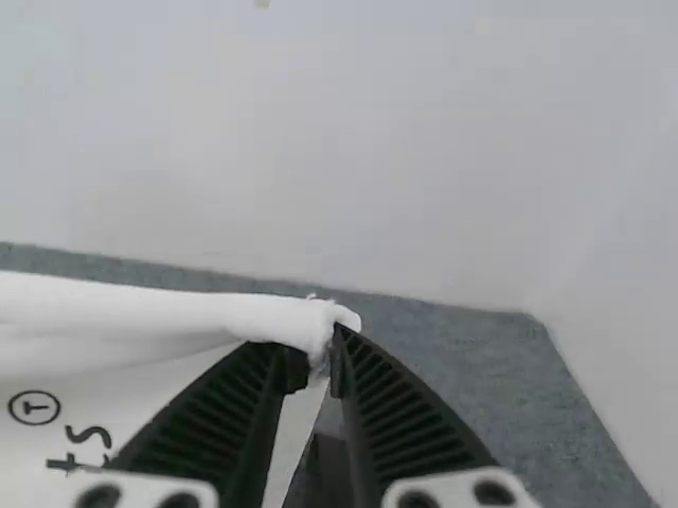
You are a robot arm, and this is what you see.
From the camera's viewpoint, the farther of point x=446, y=338 and point x=316, y=56 is point x=446, y=338.
The distance between the lens and point x=175, y=120 is 50.4 cm.
From point x=658, y=237 to point x=316, y=56 it is 42.5 cm.
A straight line from point x=305, y=140 to point x=175, y=120 would be 13.8 cm long.
Relative to the camera, point x=658, y=237 sits at a depth of 53.9 cm.
